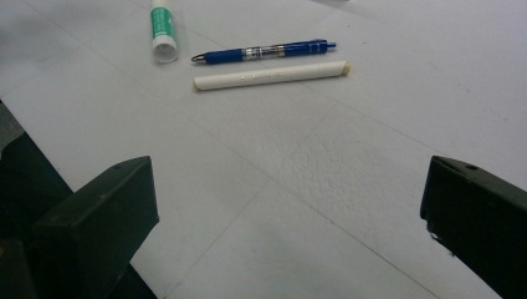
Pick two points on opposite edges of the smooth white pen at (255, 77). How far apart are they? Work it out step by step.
True size ≈ 14.5 cm
Edge pixels: (194, 84), (349, 67)
Size in the image = √((349 − 194)² + (84 − 67)²) = 156 px
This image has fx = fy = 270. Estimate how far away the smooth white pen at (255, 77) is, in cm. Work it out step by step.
Depth = focal length × true size / size in the image = 270 × 14.5 / 156 = 25.1 cm
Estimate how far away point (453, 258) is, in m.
0.160
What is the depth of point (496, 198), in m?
0.066
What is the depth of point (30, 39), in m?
0.353
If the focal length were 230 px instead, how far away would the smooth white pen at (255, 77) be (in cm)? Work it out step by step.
Depth = focal length × true size / size in the image = 230 × 14.5 / 156 = 21.4 cm
